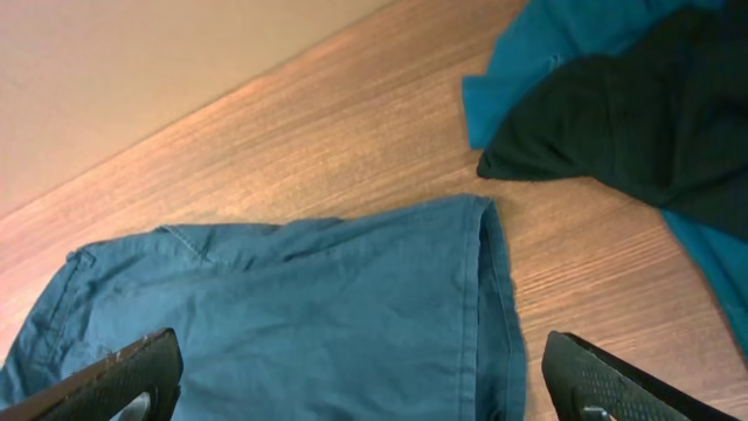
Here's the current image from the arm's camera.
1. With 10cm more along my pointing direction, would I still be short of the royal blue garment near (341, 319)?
yes
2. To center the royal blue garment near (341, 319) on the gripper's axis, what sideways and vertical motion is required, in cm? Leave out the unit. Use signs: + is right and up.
[-2.5, -14.6]
